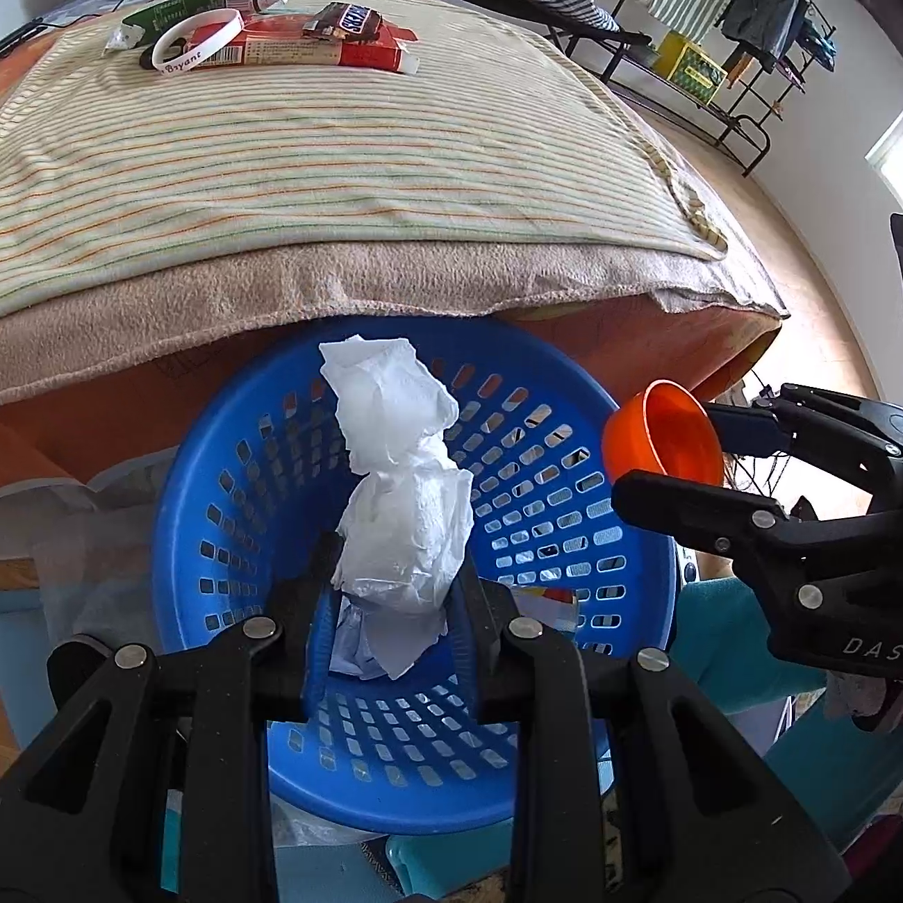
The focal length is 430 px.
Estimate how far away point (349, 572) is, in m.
0.096
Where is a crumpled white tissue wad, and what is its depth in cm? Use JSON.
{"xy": [402, 508], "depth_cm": 9.6}
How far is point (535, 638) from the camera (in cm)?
7.3
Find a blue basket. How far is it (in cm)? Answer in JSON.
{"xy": [490, 794], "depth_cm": 14.2}
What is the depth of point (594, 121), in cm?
26.0
